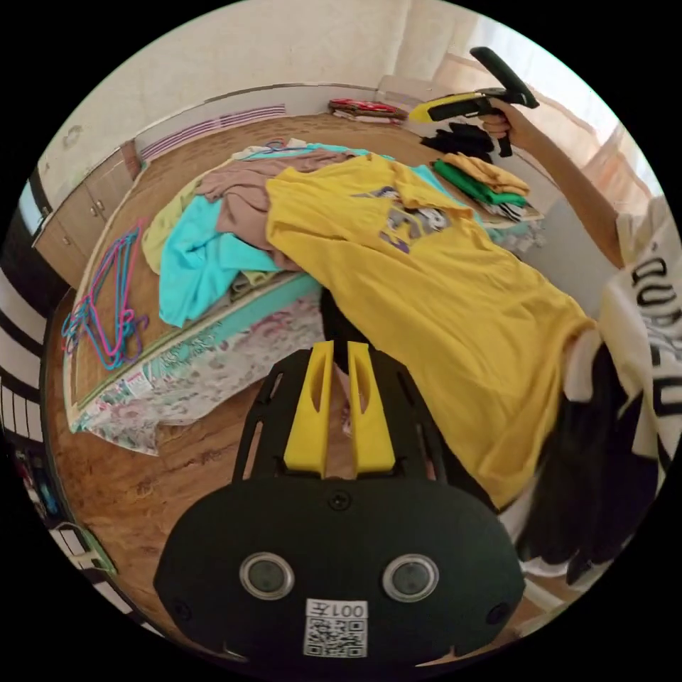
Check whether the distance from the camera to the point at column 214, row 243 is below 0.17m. no
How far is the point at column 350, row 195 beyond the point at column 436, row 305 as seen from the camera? 0.13m
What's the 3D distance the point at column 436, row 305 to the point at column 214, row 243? 0.36m
